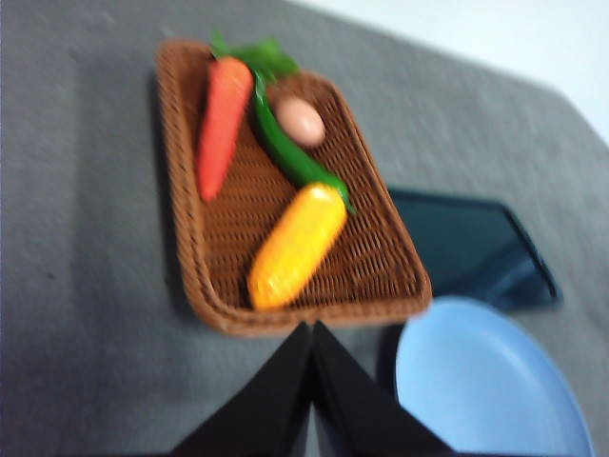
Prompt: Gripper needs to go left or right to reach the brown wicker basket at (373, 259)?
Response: right

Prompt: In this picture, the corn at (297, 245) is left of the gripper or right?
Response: left

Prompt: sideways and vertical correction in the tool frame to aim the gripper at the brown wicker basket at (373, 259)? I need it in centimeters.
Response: right 5.4 centimeters, down 8.9 centimeters

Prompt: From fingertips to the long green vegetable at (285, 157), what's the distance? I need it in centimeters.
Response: approx. 31.7 centimeters

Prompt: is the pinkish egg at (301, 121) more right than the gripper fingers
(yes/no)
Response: no

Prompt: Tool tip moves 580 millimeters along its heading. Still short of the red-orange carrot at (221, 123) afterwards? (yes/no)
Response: no

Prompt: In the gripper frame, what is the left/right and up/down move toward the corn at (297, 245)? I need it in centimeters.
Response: left 1.2 centimeters, down 5.7 centimeters

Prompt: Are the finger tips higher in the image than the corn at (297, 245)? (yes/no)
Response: no

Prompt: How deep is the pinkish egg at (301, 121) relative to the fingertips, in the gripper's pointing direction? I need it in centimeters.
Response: approx. 35.3 centimeters

